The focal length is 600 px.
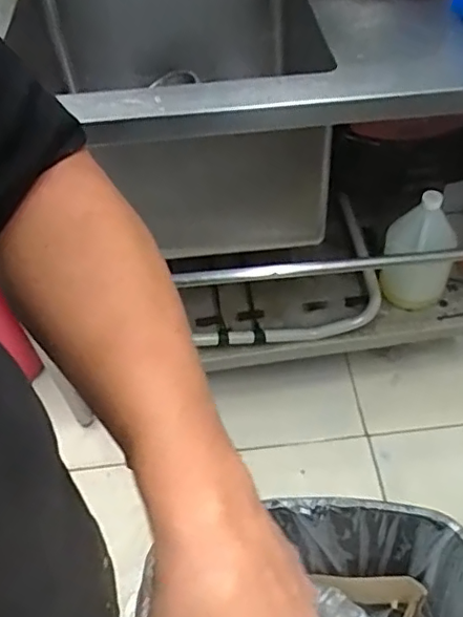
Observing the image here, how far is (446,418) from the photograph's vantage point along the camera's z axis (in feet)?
4.595

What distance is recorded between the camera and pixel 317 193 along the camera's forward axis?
999mm

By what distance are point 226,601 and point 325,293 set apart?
45.15 inches

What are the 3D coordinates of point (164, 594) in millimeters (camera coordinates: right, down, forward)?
(-29, 125, 265)

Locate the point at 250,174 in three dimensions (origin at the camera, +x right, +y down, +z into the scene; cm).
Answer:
(3.1, -21.9, 97.6)

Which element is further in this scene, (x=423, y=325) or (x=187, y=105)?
(x=423, y=325)

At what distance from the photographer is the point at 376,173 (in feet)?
4.498

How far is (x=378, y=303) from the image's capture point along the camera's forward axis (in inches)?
50.50

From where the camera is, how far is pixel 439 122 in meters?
1.264

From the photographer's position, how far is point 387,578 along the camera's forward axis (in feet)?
2.858

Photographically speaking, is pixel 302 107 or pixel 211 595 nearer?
pixel 211 595

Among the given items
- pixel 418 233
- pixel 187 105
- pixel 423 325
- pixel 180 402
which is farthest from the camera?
pixel 423 325

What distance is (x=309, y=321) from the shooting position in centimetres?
133.7

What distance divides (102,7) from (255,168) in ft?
2.514

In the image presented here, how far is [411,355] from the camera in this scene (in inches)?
59.46

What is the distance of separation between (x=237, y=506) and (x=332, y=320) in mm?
1083

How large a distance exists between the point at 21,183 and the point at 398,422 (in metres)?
1.286

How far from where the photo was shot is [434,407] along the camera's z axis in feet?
4.651

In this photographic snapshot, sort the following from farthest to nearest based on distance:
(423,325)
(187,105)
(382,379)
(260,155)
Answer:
1. (382,379)
2. (423,325)
3. (260,155)
4. (187,105)

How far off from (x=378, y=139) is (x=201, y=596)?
1.169m

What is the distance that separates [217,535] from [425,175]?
1.208 m

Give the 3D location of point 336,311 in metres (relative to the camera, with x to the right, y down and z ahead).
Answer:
(0.238, 0.006, 1.345)

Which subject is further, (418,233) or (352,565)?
(418,233)
